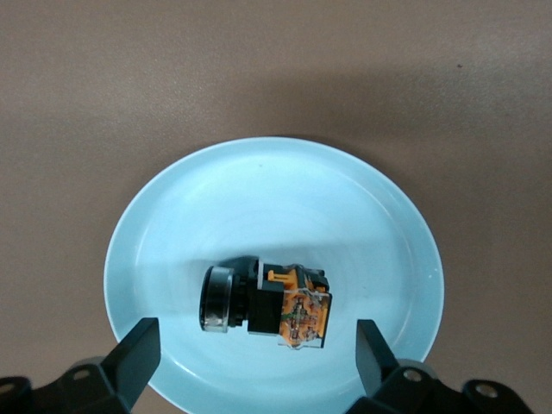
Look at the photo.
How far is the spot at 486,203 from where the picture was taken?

18.3 centimetres

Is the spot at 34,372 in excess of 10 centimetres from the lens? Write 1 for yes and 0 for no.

1

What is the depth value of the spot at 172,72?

16.7 centimetres

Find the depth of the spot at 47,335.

21.7 centimetres

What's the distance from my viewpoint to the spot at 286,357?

21.0 centimetres

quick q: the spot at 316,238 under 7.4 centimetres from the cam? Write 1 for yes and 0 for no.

0

